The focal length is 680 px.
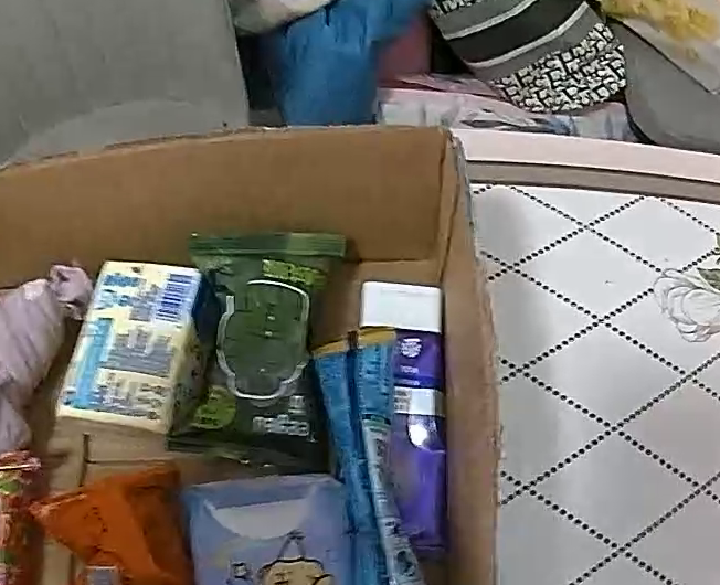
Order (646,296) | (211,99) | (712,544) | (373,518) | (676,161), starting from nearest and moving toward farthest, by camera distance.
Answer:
(373,518)
(712,544)
(646,296)
(676,161)
(211,99)

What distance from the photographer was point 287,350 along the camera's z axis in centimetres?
32.9

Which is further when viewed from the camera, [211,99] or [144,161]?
[211,99]

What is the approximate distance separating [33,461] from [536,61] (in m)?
0.843

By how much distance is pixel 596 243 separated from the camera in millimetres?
412

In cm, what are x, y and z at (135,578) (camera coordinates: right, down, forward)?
(-10.2, 12.6, 27.6)

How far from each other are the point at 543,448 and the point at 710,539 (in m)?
0.109

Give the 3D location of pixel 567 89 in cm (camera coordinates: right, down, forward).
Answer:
(29.7, -30.5, 93.4)

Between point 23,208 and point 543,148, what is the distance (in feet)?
1.072

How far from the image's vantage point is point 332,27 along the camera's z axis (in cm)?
84.3

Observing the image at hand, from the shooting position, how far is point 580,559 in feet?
1.049

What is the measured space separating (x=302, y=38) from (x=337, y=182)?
0.600m

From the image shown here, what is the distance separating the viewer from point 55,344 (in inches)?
14.41

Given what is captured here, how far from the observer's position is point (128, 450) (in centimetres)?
35.6

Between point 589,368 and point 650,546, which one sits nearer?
point 650,546

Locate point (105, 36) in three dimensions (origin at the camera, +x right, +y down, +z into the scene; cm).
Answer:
(-30.8, -33.9, 78.3)

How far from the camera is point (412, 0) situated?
2.727ft

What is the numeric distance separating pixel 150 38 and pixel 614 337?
67.2 centimetres

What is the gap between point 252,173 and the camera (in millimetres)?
339

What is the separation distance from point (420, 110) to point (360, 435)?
74.5 cm

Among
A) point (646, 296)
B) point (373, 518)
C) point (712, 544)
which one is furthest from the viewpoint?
point (646, 296)

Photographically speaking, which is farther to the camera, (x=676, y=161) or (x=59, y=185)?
(x=676, y=161)

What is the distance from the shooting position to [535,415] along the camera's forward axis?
359 mm
